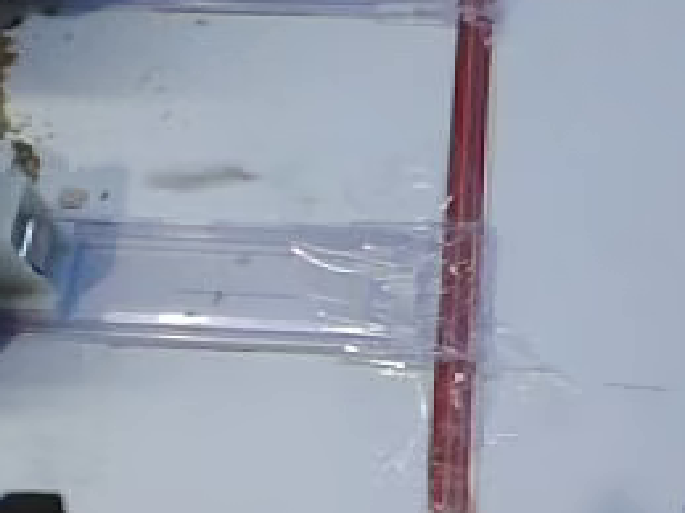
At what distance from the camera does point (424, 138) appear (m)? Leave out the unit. 0.365
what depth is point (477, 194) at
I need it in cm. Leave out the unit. 35.6
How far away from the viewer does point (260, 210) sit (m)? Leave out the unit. 0.361
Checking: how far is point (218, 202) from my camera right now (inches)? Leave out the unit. 14.3
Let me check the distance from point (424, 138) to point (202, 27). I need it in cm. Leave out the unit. 7.8
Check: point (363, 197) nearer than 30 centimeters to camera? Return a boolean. False
